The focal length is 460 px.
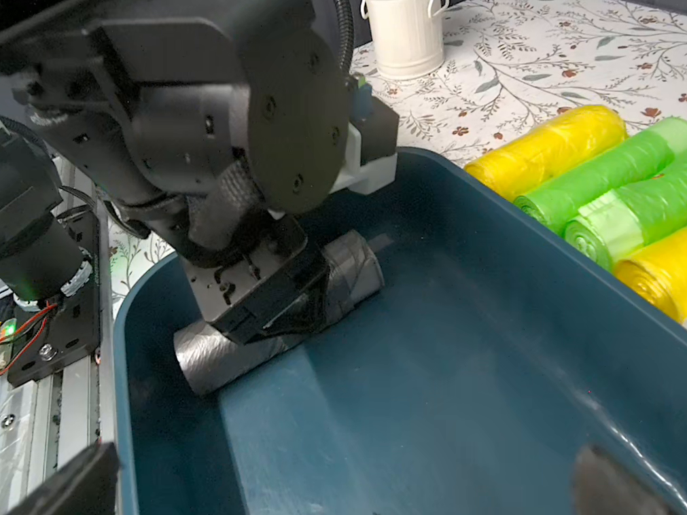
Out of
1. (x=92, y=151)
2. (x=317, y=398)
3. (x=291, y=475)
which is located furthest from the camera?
(x=317, y=398)

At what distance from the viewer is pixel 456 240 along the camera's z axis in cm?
33.4

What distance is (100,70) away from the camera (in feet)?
0.439

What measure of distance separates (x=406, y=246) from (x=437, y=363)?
0.101 metres

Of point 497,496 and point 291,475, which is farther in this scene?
point 291,475

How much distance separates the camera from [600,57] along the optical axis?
0.510m

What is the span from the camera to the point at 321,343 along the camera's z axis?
13.02 inches

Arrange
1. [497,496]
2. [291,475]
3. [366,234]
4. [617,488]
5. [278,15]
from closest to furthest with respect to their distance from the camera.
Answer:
[617,488], [278,15], [497,496], [291,475], [366,234]

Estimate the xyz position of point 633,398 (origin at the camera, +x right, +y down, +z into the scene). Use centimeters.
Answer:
(14.5, 6.5, 23.4)

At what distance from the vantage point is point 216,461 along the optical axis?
28.9 centimetres

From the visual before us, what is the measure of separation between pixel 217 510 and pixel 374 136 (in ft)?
0.700

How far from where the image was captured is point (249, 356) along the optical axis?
1.023 feet

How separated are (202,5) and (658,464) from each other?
0.273 metres

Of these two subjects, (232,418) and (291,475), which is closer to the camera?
(291,475)

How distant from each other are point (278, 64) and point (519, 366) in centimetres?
23.3

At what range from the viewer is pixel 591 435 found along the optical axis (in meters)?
0.252

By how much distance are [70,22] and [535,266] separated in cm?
24.8

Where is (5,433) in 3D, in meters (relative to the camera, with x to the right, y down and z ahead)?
(-0.245, 0.117, 0.348)

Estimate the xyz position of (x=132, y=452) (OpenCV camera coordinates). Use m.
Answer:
(-0.102, 0.086, 0.231)

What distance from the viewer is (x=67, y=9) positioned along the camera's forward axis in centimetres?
14.5

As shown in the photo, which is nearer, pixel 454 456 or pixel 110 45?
pixel 110 45

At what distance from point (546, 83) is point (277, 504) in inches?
18.57

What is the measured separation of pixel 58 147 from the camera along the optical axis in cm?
16.8
